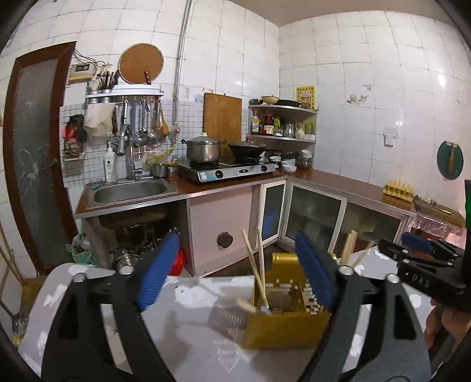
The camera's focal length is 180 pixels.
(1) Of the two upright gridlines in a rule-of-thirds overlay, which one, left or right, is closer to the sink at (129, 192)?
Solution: Left
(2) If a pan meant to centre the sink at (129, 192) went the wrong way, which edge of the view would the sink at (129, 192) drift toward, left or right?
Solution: Left
